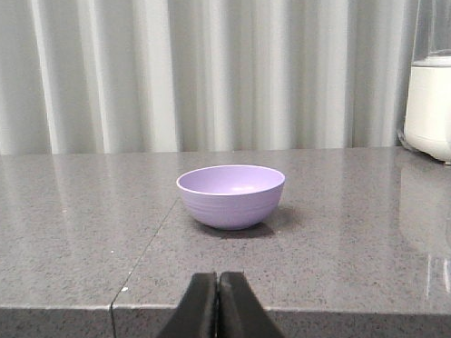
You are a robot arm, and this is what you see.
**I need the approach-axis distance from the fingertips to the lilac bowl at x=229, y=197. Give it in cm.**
35.3

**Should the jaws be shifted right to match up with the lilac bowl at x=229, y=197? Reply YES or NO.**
YES

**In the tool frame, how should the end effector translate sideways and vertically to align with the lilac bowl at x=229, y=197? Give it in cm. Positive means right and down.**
[1.4, 11.0]

